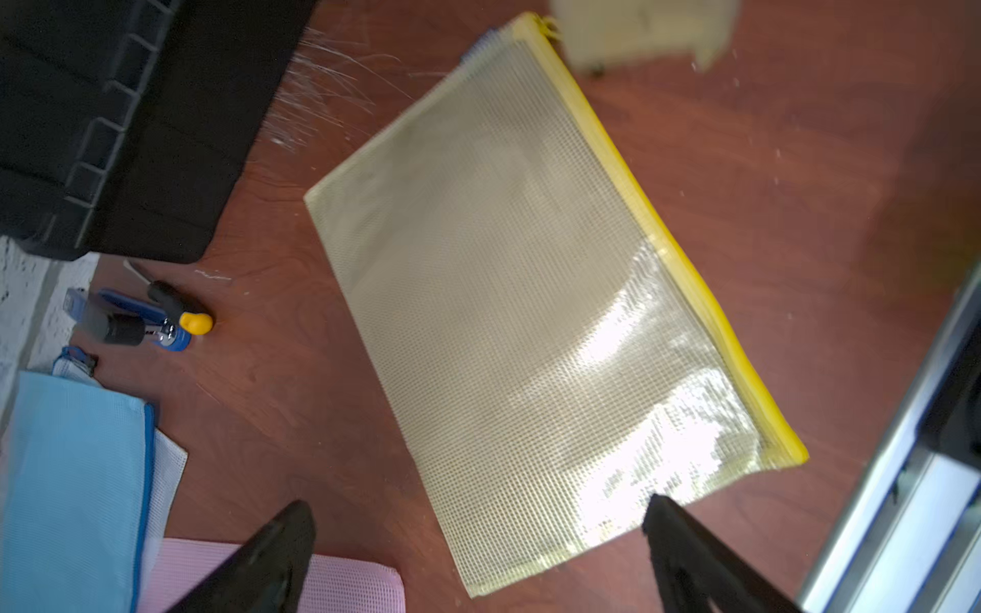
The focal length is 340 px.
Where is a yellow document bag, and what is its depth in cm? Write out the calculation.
Pixel: (531, 317)
Edges: (450, 73), (638, 525)
Apparent size = √((638 - 450)² + (525 - 73)²) = 490 px
True size ≈ 35.3 cm
Distance = focal length × true size / apparent size = 340 × 35.3 / 490 = 24.5 cm
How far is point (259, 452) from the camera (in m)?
0.330
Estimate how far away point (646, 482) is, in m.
0.228
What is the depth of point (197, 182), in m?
0.327
